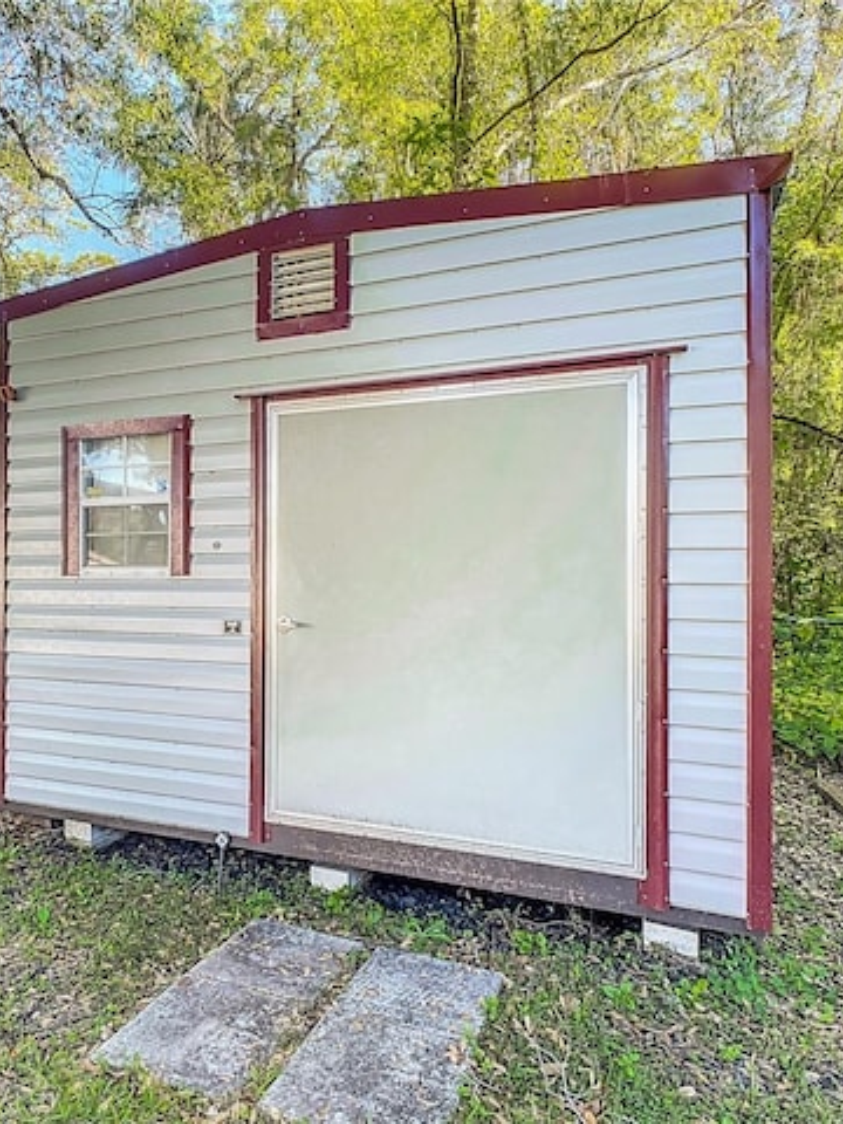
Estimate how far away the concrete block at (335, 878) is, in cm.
328.9
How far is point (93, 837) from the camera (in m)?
3.820
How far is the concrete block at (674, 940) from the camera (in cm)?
275.0
